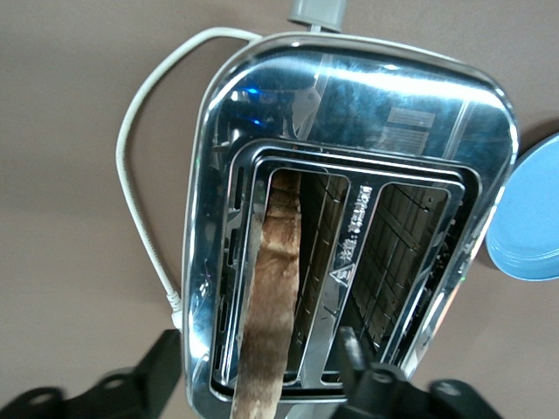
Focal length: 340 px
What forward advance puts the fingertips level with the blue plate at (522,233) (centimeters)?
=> 24 cm in the pointing direction.
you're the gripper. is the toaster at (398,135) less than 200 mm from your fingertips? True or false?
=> true
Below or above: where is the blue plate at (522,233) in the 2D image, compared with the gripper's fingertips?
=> The blue plate at (522,233) appears above the gripper's fingertips in the 2D image.
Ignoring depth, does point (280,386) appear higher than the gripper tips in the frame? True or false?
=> False.
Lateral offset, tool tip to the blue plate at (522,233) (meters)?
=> Should be 0.30 m right.
